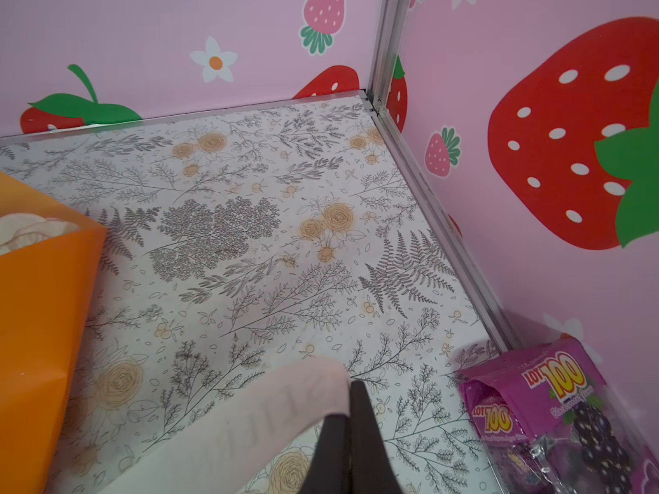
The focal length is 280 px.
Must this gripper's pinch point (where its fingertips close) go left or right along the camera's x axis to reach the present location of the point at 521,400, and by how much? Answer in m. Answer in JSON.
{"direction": "right", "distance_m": 0.157}

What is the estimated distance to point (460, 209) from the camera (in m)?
0.406

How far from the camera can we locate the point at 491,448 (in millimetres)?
242

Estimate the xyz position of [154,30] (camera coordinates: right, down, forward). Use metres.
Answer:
(-0.230, -0.269, 0.380)

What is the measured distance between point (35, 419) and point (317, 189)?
33.4 centimetres

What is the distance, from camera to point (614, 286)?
22.9 centimetres

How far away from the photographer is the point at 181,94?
1.487ft

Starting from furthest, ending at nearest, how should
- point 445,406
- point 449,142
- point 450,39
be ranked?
point 449,142 > point 450,39 > point 445,406

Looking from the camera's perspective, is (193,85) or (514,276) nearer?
(514,276)

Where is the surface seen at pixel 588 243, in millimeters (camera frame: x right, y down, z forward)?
(243, -3, 240)

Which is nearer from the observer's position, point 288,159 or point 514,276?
point 514,276

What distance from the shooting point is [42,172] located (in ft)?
1.274

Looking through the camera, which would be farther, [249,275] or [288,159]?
[288,159]

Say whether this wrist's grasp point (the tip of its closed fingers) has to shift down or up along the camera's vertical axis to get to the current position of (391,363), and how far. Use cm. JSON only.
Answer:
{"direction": "down", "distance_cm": 6.9}

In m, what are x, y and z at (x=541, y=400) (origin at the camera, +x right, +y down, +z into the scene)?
(0.183, 0.124, 0.228)

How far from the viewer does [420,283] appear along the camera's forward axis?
340 millimetres

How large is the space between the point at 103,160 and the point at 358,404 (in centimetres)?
47.5

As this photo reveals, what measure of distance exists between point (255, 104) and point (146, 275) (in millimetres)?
319

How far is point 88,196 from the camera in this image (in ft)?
1.232

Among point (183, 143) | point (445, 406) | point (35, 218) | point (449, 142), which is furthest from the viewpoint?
point (183, 143)

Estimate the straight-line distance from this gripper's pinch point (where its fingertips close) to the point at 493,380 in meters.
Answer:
0.214

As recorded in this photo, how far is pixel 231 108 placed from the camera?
46.8cm

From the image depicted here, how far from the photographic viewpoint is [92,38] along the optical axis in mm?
370

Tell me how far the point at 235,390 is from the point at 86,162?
1.159 ft

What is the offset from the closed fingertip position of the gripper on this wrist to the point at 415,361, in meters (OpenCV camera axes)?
(0.088, 0.068, 0.204)

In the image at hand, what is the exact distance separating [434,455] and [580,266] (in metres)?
0.222

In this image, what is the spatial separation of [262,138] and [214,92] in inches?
4.63
